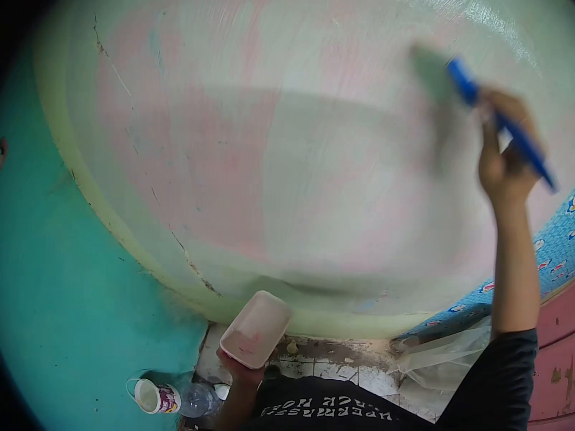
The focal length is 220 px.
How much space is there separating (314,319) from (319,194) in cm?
80.0

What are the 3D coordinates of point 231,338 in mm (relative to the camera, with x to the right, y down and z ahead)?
(-149, 305, 485)

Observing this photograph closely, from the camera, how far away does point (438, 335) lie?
1.235 metres

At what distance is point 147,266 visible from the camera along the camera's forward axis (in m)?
0.834

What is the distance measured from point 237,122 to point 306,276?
470 mm

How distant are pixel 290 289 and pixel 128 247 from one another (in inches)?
26.26

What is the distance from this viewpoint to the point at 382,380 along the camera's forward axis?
110.9 centimetres

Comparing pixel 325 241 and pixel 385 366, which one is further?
pixel 385 366

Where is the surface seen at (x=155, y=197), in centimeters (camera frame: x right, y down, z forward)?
(-30.8, -4.4, 44.5)

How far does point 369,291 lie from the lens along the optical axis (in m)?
0.650

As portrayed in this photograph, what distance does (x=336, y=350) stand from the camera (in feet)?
4.253

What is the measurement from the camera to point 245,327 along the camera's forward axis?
0.509 m

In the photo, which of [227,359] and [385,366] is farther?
[385,366]

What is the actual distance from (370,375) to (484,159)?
1570 millimetres

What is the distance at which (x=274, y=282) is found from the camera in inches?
27.66

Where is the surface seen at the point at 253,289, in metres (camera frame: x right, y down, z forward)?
(-0.128, 0.265, 0.768)

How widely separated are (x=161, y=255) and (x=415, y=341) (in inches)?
58.58

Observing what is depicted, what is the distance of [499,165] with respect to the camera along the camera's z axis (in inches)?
4.80

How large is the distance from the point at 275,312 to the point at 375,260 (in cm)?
28.0

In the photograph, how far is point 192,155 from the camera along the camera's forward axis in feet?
1.126
